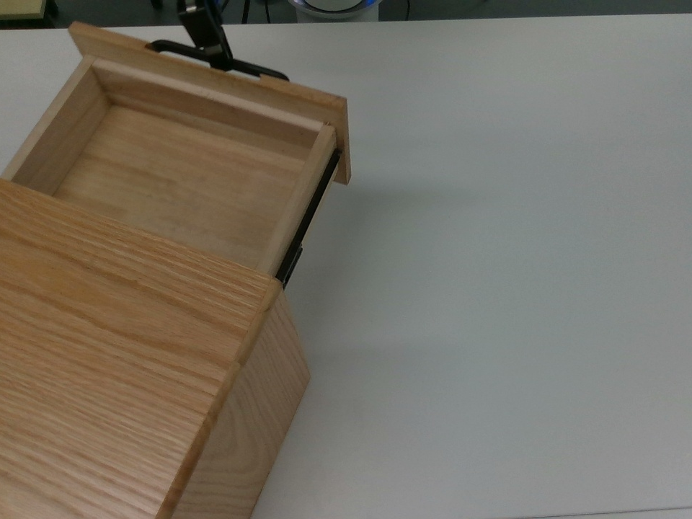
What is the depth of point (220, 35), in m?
0.652
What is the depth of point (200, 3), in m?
0.601
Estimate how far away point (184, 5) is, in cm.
60.2
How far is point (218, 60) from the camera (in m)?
0.688
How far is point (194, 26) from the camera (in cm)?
62.2
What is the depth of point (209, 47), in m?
0.673
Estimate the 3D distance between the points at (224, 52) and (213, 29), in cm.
5.6
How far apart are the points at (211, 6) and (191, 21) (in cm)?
4.3
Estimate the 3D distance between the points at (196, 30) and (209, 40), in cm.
2.3
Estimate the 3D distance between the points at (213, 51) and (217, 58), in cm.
0.8
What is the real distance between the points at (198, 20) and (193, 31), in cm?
1.7
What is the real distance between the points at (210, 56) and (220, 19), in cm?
4.4
